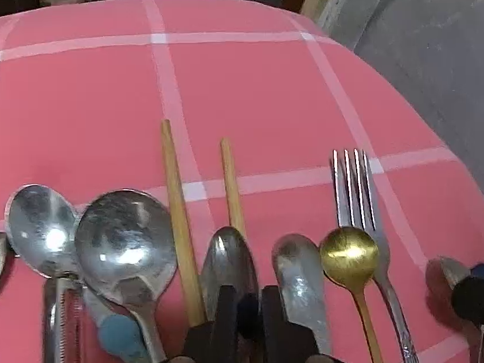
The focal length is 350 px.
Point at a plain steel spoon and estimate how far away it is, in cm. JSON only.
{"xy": [231, 263], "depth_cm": 13.3}
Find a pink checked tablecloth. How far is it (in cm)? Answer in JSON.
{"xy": [81, 105], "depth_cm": 15.8}
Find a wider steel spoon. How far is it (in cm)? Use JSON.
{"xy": [124, 243], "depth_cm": 12.8}
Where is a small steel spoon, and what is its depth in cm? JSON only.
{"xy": [41, 223], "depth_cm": 12.4}
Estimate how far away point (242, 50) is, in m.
0.204
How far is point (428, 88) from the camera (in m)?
0.611
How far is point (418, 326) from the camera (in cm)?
14.0
